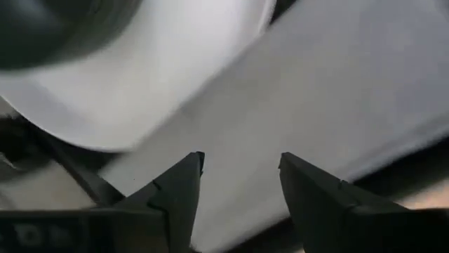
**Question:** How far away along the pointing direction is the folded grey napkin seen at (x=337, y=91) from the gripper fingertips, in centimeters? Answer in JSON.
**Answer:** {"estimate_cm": 5.3}

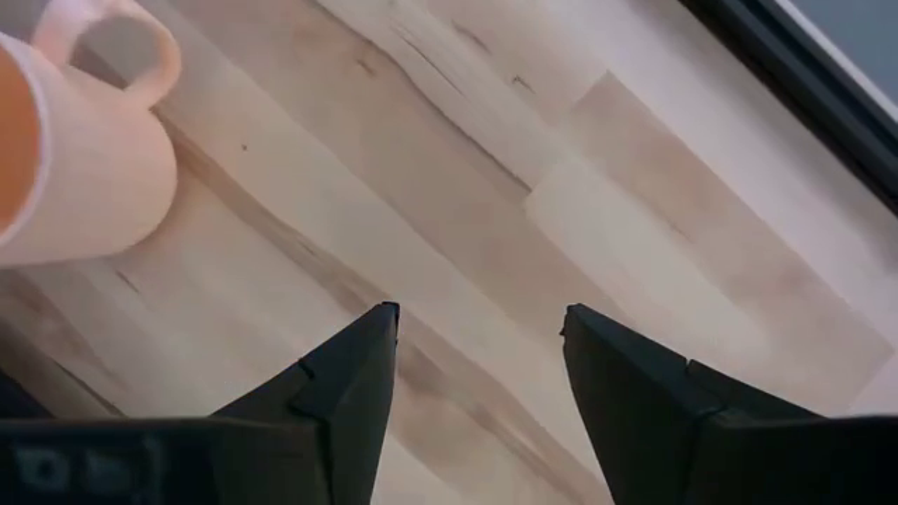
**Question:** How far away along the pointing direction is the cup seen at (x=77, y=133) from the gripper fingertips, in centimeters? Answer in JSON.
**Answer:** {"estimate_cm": 6.7}

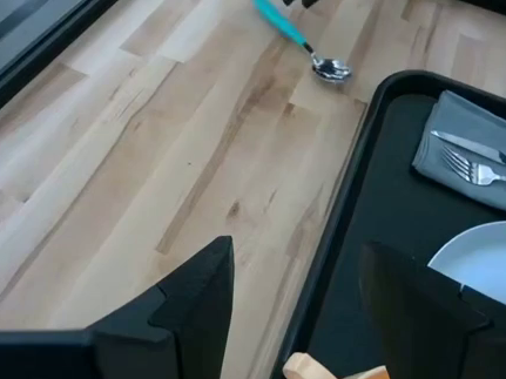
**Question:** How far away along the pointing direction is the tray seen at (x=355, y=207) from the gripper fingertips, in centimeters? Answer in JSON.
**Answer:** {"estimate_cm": 26.1}

